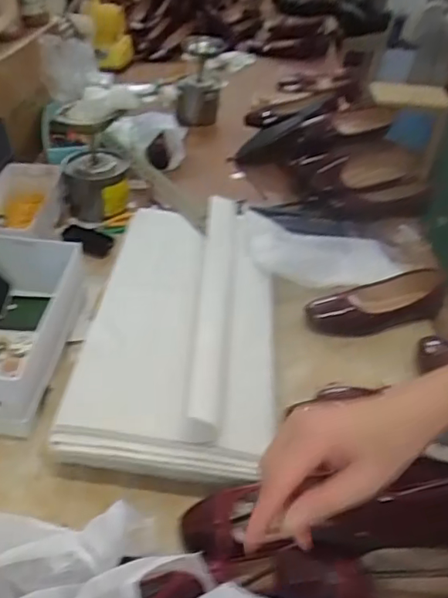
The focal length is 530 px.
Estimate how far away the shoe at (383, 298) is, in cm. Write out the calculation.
Edge pixels: (306, 323), (445, 287)
Real size parallel to the image plane ≈ 24.4 cm
Apparent size = √((445 − 306)² + (323 − 287)²) = 144 px
Depth = focal length × real size / apparent size = 530 × 24.4 / 144 = 89.8 cm
